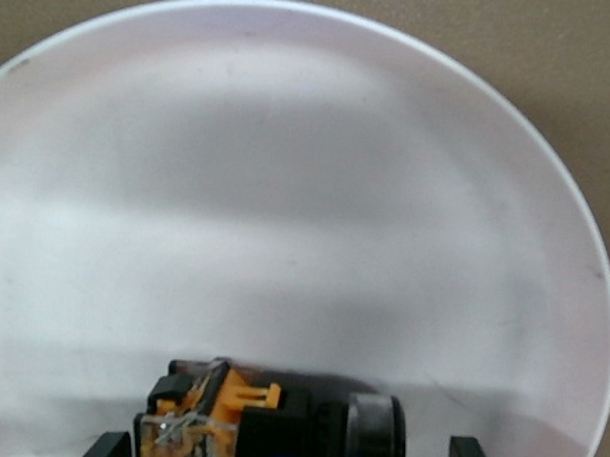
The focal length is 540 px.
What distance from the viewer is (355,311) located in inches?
5.80

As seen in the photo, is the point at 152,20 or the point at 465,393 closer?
the point at 152,20

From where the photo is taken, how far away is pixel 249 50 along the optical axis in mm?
123

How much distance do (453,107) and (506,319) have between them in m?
0.06

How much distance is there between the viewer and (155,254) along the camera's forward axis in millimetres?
145

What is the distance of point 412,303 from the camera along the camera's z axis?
0.14 metres

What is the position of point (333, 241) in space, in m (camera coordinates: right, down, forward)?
(0.008, 0.004, 0.142)

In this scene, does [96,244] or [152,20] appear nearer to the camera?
[152,20]

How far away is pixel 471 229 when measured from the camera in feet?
0.45

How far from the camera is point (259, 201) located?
0.14m

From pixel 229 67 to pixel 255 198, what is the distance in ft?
0.11

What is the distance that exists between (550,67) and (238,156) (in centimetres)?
7.9

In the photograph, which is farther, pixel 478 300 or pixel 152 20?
pixel 478 300

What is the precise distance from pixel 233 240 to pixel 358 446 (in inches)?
2.42

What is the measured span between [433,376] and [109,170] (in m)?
0.10

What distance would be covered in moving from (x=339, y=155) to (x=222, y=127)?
2.9 centimetres

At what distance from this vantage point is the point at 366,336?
0.15 meters

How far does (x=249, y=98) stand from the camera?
5.13 inches

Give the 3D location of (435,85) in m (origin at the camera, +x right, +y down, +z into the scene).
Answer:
(0.029, -0.031, 0.118)

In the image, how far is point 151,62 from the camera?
0.407ft

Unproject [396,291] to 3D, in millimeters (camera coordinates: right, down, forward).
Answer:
(25, 17, 145)
